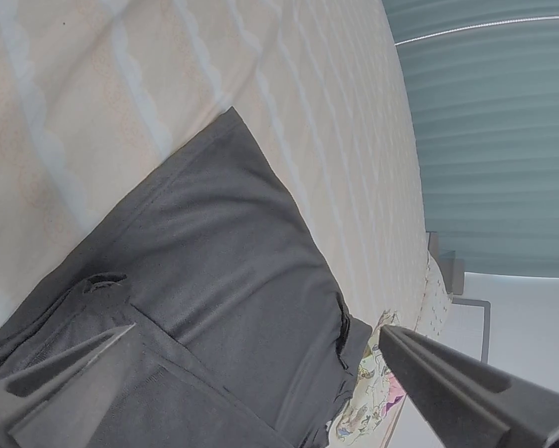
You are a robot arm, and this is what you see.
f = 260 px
**Can you tell how far point (228, 303) is from the camera? Tell me briefly.**
Maybe 23.4 centimeters.

**Can you tell how far point (476, 266) is from the camera? Tell me briefly.**
Maybe 181.0 centimeters.

**Can you tell how far point (344, 145) is from the camera? Tell me briefly.**
Maybe 45.5 centimeters.

**Can you tell how far point (393, 361) is from the camera? Tell me briefly.**
Maybe 8.6 centimeters.

**Can you tell how far point (112, 2) is from the camera? Tell me briefly.**
Maybe 12.7 centimeters.

**Can you tell how far point (334, 274) is from the camera? Tell me briefly.**
Maybe 43.8 centimeters.

**Depth reading at point (322, 337)? Tell me briefly.**
Estimated at 40.7 centimeters.

